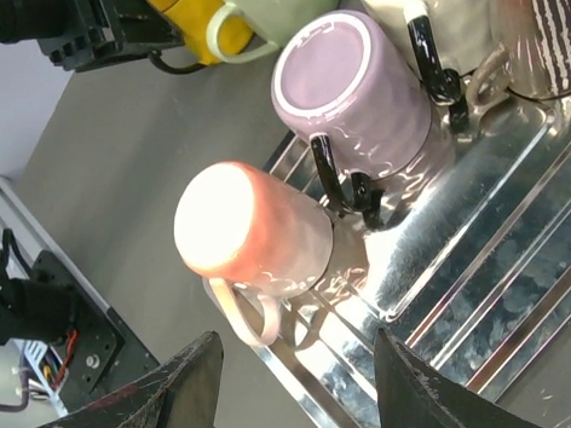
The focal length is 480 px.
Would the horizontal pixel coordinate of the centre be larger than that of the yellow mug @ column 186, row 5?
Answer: yes
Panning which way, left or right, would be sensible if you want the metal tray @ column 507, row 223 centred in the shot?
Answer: right
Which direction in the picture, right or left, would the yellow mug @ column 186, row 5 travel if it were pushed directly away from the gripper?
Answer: left
